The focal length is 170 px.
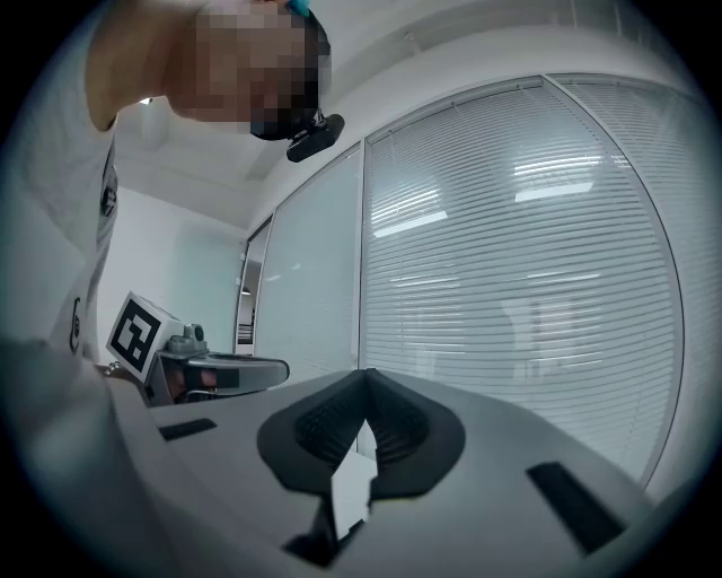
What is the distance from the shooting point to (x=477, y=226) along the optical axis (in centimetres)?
44.6

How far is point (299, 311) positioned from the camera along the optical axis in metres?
0.90

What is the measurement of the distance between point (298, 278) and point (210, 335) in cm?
170.1

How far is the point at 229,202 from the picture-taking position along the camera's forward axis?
189.6cm

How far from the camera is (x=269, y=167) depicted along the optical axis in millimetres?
2071

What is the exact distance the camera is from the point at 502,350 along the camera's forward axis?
13.83 inches

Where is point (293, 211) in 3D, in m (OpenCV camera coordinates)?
(-0.534, -0.574, 1.205)

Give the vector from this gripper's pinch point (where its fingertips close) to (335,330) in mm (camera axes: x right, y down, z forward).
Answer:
(-110, 135, 602)

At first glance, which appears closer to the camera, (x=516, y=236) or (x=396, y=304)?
(x=516, y=236)

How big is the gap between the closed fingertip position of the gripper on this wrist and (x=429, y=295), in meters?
0.46

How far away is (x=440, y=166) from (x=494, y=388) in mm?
763

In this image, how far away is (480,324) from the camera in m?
0.40

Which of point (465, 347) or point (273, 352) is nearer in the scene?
point (465, 347)

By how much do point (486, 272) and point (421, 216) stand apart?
0.30 metres

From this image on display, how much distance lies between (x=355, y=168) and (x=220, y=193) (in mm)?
2264

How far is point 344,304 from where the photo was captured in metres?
0.70

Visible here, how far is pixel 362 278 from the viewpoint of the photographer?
67.5 cm

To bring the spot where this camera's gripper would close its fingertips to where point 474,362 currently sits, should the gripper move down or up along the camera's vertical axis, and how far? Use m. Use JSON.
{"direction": "down", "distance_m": 0.154}

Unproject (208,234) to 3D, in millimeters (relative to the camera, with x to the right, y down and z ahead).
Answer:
(-1937, -648, 1652)

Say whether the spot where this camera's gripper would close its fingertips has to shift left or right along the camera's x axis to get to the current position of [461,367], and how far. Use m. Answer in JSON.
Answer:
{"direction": "right", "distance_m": 0.279}

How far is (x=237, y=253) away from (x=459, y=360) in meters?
2.52

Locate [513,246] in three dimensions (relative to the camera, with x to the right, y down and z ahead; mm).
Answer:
(413, -108, 373)

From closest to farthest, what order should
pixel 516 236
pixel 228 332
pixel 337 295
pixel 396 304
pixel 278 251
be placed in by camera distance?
pixel 516 236 < pixel 396 304 < pixel 337 295 < pixel 278 251 < pixel 228 332

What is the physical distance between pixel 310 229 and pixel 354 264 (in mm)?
472

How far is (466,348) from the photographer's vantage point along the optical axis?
41.1cm

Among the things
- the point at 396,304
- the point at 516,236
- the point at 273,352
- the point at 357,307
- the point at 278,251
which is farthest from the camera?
the point at 278,251

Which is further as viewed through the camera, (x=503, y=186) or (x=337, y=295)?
(x=337, y=295)
